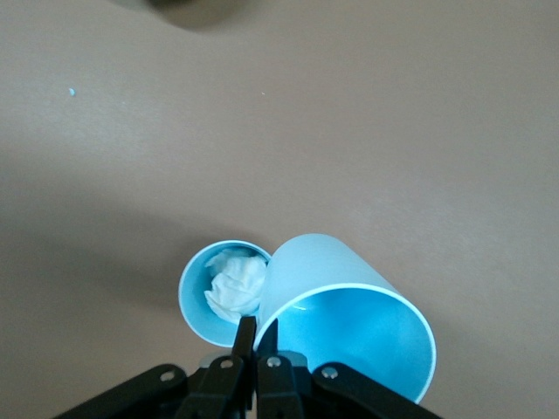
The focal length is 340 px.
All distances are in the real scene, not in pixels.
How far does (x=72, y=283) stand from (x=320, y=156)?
267 mm

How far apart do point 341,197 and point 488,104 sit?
0.180 metres

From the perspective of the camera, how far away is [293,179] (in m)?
0.329

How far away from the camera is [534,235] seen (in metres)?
0.340

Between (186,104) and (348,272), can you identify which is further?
(186,104)

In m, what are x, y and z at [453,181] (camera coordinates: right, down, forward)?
(0.172, -0.030, 0.336)

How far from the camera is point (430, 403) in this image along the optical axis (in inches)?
12.82

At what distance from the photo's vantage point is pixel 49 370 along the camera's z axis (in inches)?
12.36

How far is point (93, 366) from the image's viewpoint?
0.316 metres

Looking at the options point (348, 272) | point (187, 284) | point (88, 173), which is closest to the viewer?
point (348, 272)

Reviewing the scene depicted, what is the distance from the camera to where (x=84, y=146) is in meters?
0.324

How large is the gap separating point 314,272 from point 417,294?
0.749ft

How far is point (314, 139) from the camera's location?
0.331 m

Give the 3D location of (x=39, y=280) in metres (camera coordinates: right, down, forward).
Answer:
(-0.230, 0.066, 0.318)

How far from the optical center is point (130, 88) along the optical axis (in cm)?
32.7

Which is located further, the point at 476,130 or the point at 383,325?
the point at 476,130

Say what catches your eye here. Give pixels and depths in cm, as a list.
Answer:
- paper-filled cup (218, 289): 29.3 cm

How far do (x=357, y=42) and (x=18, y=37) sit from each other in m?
0.331
